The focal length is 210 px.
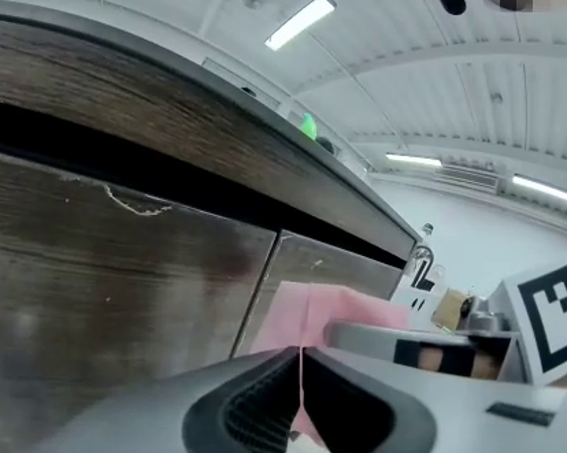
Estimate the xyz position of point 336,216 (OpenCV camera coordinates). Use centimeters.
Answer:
(6.3, -1.2, 24.2)

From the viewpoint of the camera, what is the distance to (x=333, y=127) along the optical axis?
4.420m

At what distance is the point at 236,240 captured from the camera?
18.4 centimetres

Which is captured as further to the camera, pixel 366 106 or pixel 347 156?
pixel 347 156

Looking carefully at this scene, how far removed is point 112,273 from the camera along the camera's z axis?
13.1 centimetres

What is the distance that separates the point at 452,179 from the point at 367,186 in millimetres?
4693

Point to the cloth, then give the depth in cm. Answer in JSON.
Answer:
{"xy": [325, 315], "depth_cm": 15.5}

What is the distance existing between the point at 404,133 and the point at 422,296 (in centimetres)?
344.6

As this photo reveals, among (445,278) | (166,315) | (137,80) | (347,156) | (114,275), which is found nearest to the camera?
(137,80)

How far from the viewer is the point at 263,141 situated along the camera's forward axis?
0.546ft

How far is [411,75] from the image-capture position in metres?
2.117

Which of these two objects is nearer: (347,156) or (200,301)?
(200,301)

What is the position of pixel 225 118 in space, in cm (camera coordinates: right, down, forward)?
(-4.3, -8.1, 14.4)

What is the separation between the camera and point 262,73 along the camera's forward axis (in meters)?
3.265

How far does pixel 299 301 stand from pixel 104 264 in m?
0.153

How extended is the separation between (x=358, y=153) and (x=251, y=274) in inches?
213.61

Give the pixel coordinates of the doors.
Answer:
(71,296)

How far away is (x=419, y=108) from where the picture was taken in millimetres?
2618

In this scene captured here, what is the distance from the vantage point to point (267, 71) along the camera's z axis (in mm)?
3283
